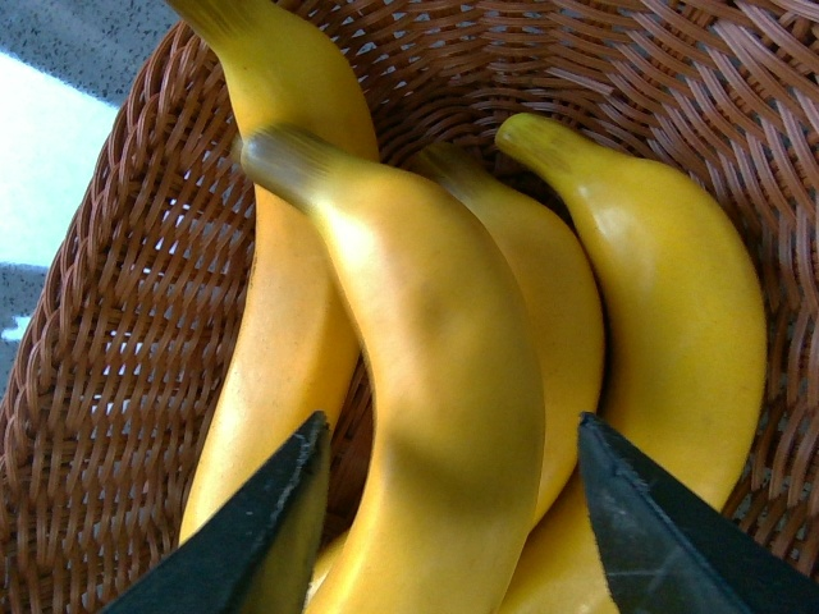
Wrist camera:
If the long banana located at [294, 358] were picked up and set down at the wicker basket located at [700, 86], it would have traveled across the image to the right.
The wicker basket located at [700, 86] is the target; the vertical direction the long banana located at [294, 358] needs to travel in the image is up.
